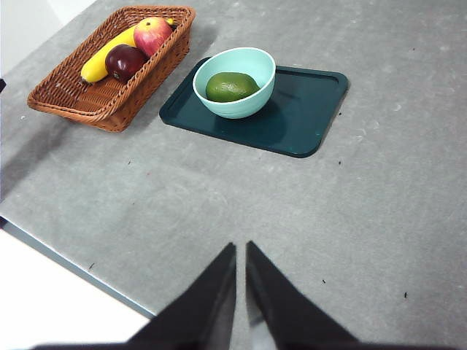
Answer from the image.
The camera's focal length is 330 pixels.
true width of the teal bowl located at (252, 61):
118 mm
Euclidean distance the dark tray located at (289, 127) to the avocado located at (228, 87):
103 mm
